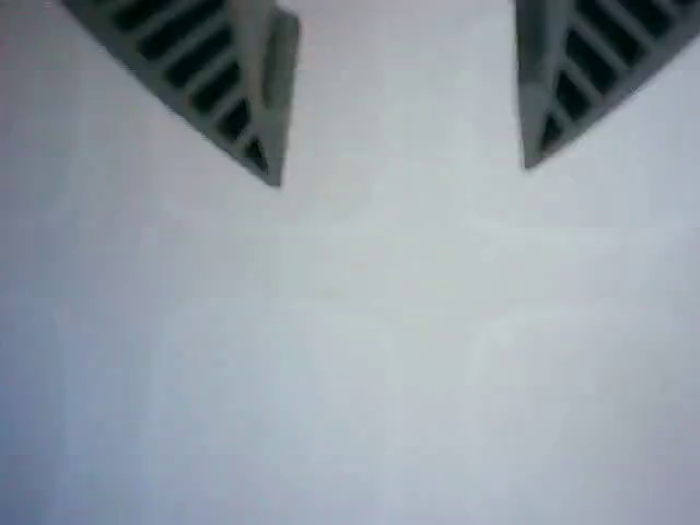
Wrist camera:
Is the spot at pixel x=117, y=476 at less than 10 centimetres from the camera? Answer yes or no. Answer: no
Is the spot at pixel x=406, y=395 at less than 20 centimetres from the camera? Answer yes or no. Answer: no
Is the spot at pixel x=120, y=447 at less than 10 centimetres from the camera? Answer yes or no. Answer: no
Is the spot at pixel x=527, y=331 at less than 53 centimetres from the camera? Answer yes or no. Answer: yes
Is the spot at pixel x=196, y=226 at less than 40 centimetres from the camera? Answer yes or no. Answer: yes
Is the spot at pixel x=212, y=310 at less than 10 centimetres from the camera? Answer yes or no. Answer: no
